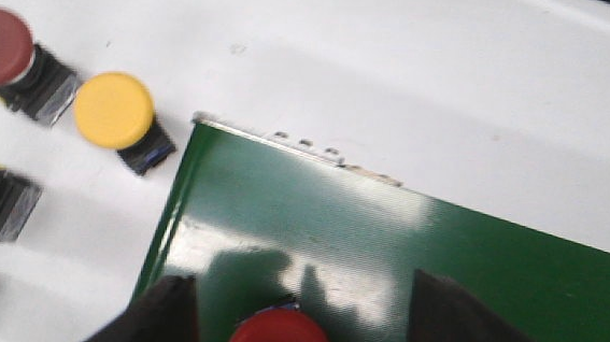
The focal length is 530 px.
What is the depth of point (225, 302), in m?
0.256
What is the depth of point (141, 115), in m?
0.257
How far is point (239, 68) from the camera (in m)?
0.341
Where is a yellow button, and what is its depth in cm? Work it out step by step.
Position in the image: (114, 105)
Edge pixels: (74, 110), (153, 110)
Apparent size = 153 - 74 = 79 px
Physical size ≈ 3.7 cm
Depth = focal length * physical size / apparent size = 530 * 3.7 / 79 = 24.8 cm
